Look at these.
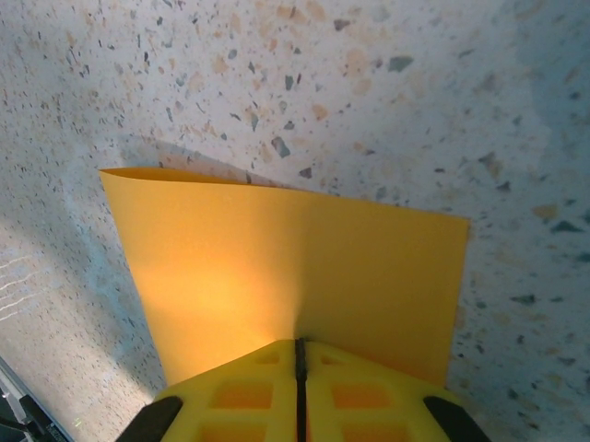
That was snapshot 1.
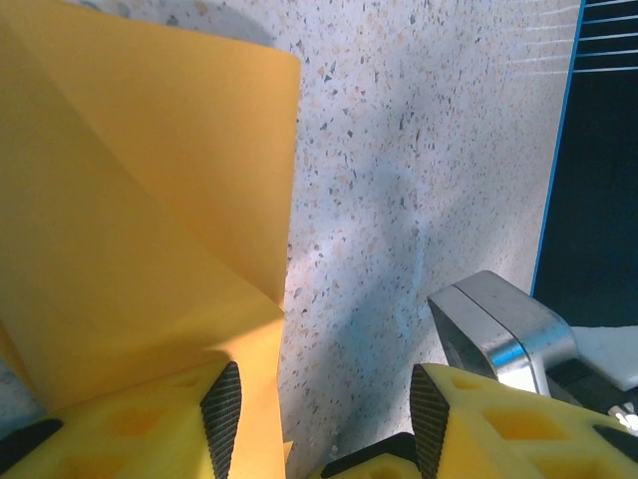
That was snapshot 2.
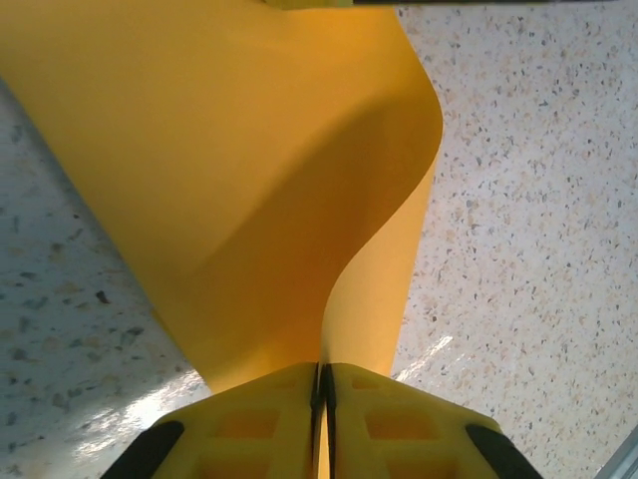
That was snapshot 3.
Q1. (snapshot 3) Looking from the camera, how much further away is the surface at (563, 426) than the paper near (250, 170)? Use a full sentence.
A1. Along the viewing axis, the surface at (563, 426) lies beyond the paper near (250, 170) by 9.9 centimetres.

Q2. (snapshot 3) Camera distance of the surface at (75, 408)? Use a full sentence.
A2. The distance between the camera and the surface at (75, 408) comes out to 9.3 centimetres.

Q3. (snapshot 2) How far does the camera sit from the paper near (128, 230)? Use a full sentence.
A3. The paper near (128, 230) lies at roughly 6.9 centimetres from the camera.

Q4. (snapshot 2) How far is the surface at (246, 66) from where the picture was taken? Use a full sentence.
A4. The surface at (246, 66) appears at a camera distance of 8.2 centimetres.

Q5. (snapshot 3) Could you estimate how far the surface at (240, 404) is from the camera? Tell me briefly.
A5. The scene depth at the surface at (240, 404) is 6.9 centimetres.

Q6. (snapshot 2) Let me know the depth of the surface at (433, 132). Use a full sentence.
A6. The surface at (433, 132) appears at a camera distance of 17.5 centimetres.

